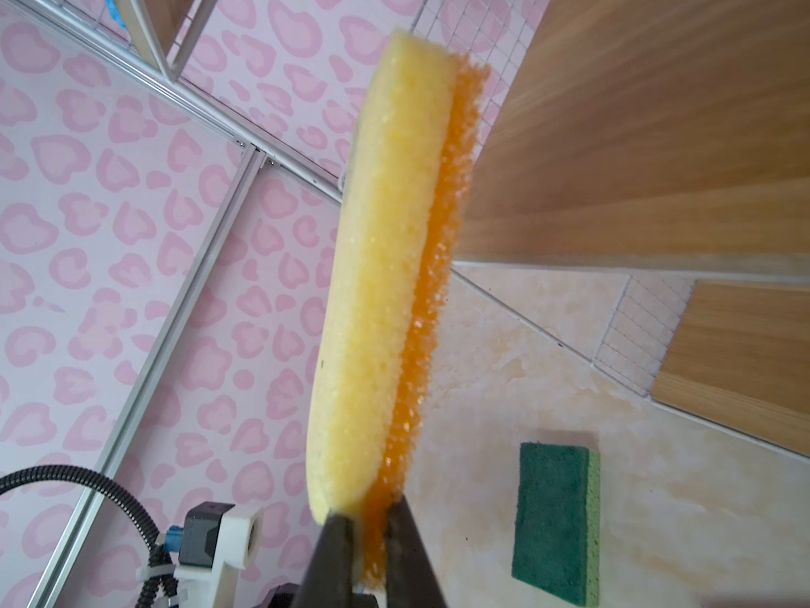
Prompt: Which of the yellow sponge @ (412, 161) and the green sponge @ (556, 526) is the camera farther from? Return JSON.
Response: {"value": "green sponge"}

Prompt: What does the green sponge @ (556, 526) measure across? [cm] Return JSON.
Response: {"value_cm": 7.0}

